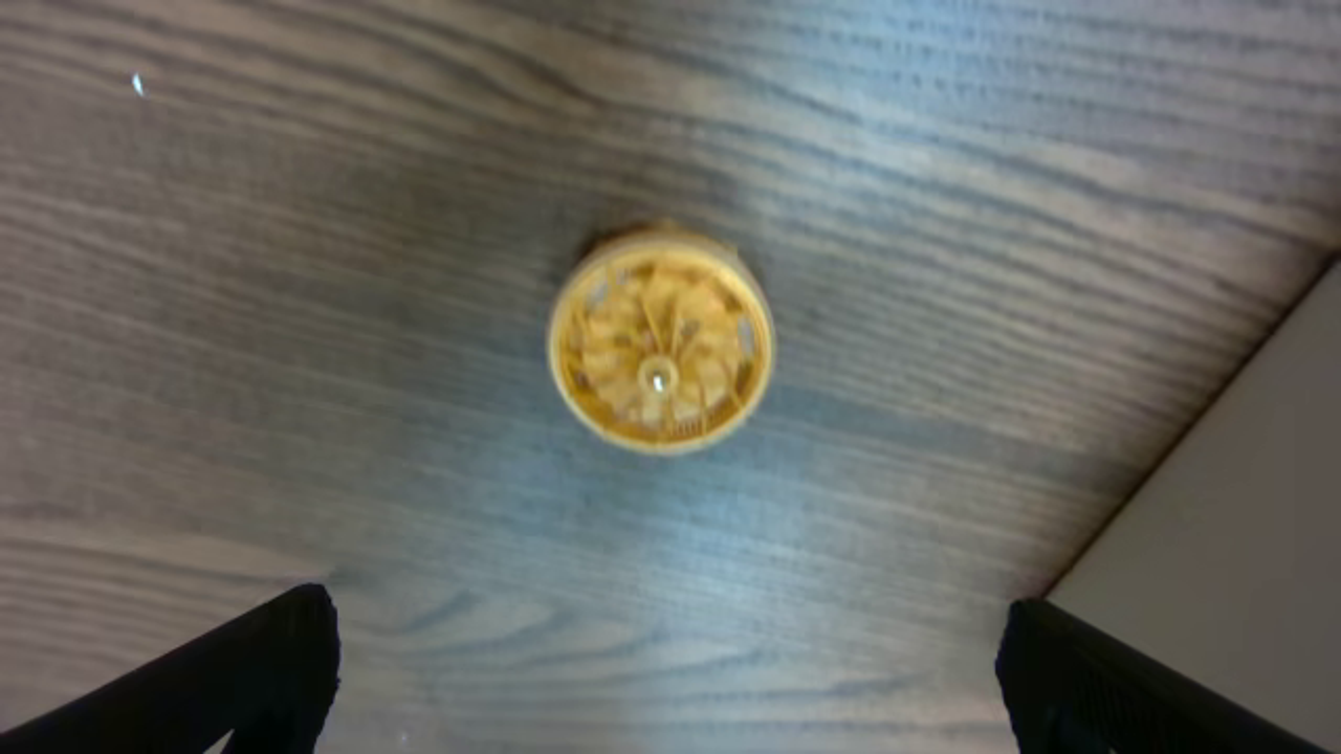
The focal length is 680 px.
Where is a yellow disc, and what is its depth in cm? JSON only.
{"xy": [663, 321], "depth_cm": 15.0}
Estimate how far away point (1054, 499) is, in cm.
19.2
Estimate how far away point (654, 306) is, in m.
0.149
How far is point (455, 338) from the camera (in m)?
0.178
